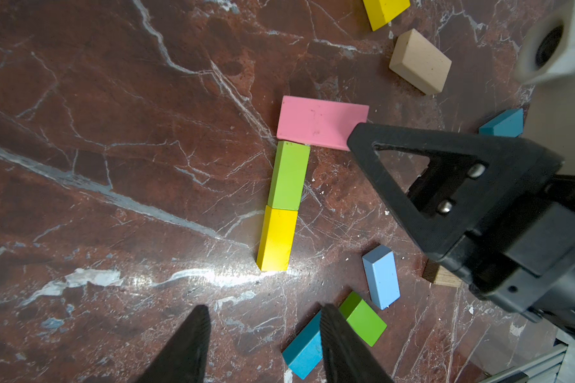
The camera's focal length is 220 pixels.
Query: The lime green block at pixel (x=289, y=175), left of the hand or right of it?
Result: right
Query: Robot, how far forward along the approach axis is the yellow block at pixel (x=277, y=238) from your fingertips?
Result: ~8.1 cm
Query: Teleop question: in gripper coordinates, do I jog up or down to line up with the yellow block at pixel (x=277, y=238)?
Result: down
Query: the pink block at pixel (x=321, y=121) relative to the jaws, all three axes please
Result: right 4.0 cm, up 6.1 cm and forward 9.7 cm
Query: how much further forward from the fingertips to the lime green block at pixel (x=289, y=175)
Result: ~9.7 cm
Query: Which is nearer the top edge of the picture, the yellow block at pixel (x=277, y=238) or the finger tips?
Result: the yellow block at pixel (x=277, y=238)
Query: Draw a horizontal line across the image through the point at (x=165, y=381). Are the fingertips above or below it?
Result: above
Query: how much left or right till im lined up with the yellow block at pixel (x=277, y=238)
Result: right 1.0 cm
